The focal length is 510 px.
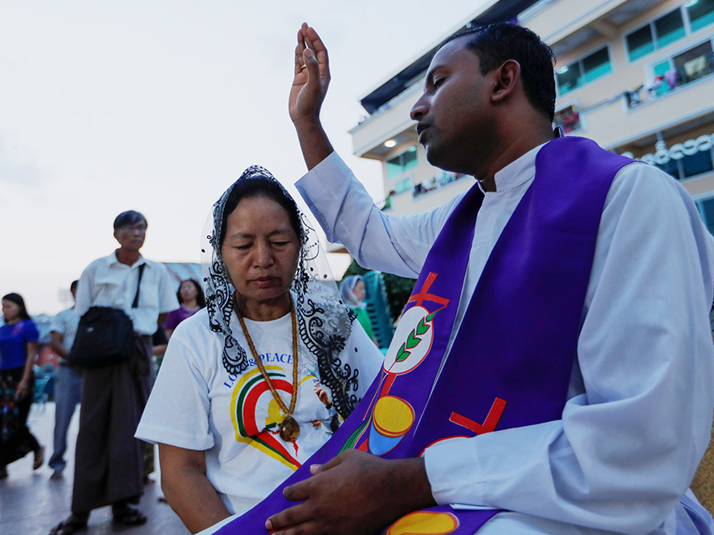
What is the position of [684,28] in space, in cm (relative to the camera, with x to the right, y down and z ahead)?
(779, -569, 1204)

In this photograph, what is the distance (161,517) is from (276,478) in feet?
7.94

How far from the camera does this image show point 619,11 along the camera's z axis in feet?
41.2

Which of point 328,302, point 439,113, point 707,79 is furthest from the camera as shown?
point 707,79

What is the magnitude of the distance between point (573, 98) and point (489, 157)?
14711 mm

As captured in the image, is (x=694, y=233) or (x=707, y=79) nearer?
(x=694, y=233)

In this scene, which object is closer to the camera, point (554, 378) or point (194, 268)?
point (554, 378)

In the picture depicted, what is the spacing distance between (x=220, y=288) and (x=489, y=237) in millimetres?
857

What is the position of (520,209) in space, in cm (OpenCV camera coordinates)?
(38, -13, 118)

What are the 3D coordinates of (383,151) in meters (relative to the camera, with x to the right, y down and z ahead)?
(1.04, -4.55, 19.96)

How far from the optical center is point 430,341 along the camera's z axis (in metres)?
1.20

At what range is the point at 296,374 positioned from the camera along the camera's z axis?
1505mm

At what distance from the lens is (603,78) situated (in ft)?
44.6

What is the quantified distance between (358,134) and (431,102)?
19232 millimetres

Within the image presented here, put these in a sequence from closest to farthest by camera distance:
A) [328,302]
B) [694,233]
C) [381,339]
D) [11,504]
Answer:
[694,233]
[328,302]
[11,504]
[381,339]

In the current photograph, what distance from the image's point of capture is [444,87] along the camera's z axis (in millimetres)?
1383

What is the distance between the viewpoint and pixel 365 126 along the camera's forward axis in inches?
770

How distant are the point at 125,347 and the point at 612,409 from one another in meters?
2.92

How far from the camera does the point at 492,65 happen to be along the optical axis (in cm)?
140

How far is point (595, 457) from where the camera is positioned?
83 centimetres

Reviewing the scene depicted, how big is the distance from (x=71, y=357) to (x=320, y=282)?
2.01 meters

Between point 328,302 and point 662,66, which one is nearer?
point 328,302

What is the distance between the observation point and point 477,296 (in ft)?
3.61
